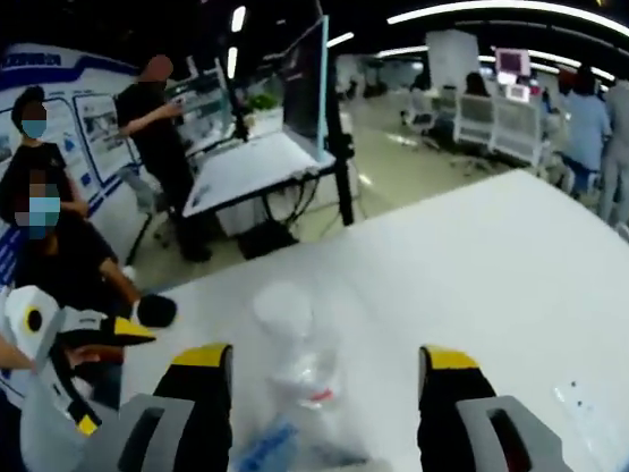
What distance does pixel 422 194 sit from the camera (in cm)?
202.3

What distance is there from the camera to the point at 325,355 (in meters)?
0.270

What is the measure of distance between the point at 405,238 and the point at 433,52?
4.232 metres

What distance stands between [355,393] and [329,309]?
128mm

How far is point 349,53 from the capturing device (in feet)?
12.675

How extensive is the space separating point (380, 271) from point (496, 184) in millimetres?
487

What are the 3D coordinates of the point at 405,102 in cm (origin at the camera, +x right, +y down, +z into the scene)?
(167.4, -251.6, 378.8)

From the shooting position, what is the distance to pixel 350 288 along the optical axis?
13.80 inches

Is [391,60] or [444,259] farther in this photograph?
[391,60]

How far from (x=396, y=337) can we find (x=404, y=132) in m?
4.100

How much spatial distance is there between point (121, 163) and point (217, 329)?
2963 mm

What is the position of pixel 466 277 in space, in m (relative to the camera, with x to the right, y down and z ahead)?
(0.237, 0.063, 0.319)

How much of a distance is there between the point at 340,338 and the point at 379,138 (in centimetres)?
378.5

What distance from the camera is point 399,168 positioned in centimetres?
254.2

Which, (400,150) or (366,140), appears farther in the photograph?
(366,140)

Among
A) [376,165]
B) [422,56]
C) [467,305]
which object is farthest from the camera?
[422,56]

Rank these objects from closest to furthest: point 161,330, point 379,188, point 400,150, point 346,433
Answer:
point 346,433 < point 161,330 < point 379,188 < point 400,150

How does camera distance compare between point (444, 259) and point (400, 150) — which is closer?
point (444, 259)

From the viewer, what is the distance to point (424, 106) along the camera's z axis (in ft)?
9.626

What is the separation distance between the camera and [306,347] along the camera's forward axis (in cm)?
28.3

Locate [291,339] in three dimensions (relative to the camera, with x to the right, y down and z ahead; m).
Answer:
(-0.031, 0.137, 0.296)

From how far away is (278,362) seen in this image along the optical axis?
0.271m

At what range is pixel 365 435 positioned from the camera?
181 millimetres
